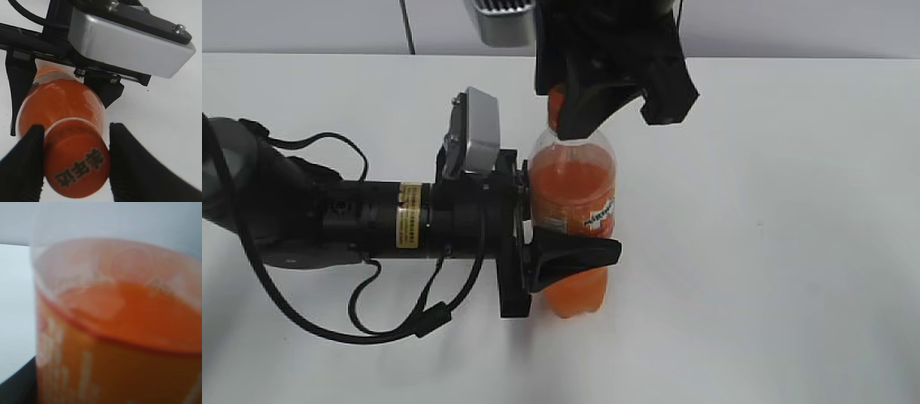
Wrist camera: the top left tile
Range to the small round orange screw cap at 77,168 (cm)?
roughly 10.4cm

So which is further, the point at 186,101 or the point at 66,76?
the point at 186,101

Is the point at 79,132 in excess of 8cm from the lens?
yes

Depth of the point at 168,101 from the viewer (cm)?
roughly 39.3cm

